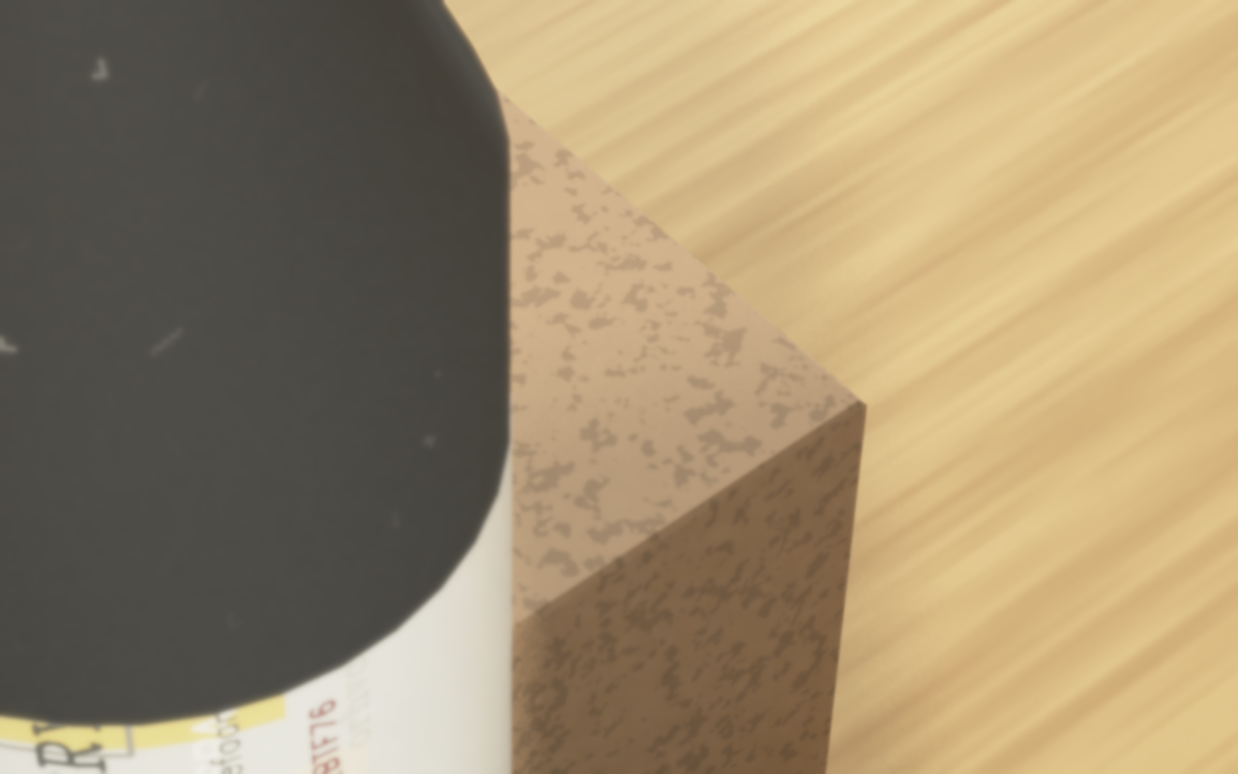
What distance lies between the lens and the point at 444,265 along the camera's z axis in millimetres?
325

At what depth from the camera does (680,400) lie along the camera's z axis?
454mm

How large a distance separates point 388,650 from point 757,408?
0.11 meters

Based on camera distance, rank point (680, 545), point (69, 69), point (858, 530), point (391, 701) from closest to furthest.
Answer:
point (69, 69) → point (391, 701) → point (680, 545) → point (858, 530)

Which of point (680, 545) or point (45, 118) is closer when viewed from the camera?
point (45, 118)

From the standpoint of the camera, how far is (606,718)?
0.46 meters

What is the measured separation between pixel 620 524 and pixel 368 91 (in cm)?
13.5

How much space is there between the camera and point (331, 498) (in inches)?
12.87

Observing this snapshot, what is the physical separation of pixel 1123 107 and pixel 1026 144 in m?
0.02

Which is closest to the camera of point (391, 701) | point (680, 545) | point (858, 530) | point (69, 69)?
point (69, 69)

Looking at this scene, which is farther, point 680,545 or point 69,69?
point 680,545

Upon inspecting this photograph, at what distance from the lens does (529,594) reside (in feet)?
1.42

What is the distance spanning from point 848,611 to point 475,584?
0.19 meters

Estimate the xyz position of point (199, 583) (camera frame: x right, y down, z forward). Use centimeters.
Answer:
(-3.8, 1.8, 32.7)

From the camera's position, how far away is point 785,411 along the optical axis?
0.45m

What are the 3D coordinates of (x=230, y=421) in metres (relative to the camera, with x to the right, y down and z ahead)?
(-0.033, 0.003, 0.314)

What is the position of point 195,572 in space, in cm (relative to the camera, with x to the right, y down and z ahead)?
(-3.8, 1.7, 32.5)

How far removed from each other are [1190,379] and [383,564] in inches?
10.23

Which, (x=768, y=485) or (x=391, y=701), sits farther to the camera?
(x=768, y=485)

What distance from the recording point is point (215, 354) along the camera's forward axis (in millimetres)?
311

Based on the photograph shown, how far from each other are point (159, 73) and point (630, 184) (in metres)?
0.30

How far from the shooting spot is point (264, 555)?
327 millimetres

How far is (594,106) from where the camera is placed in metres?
0.61
